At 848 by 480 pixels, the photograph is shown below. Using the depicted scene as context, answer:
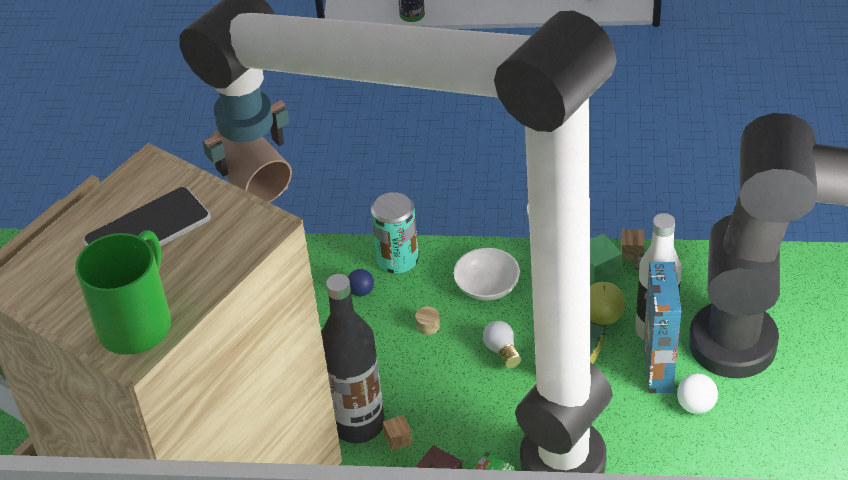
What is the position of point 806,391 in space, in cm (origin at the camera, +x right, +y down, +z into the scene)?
(54.9, 21.7, 219.3)

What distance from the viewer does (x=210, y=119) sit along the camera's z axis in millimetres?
3604

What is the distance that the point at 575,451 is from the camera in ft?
6.744

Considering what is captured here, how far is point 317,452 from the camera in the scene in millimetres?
2080

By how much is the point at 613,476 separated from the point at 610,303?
2.133 ft

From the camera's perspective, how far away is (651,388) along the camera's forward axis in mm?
2197

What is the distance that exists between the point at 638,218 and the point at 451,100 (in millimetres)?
573

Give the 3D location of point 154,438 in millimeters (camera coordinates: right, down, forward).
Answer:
(-304, 224, 1725)

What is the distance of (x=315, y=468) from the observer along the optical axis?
1661 mm

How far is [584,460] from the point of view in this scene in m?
2.088

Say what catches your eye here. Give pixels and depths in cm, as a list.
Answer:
- bulb (501, 342): 224.0 cm
- mug (129, 306): 162.6 cm

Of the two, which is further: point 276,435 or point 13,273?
point 276,435

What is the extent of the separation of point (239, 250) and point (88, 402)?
0.244m

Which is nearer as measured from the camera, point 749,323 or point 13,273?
point 13,273

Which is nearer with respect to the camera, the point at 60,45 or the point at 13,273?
the point at 13,273

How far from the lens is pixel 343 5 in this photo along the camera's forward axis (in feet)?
12.642

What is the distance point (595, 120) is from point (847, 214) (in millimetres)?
611

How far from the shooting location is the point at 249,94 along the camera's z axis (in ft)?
6.624
